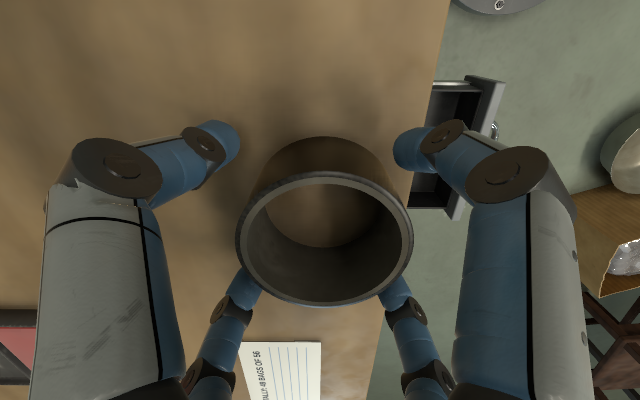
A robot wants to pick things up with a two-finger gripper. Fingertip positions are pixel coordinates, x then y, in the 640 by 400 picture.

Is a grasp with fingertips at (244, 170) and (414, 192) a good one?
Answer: Yes

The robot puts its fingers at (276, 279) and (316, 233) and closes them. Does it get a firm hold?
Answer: Yes

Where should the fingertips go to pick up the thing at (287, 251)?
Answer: [[230, 215], [284, 214]]

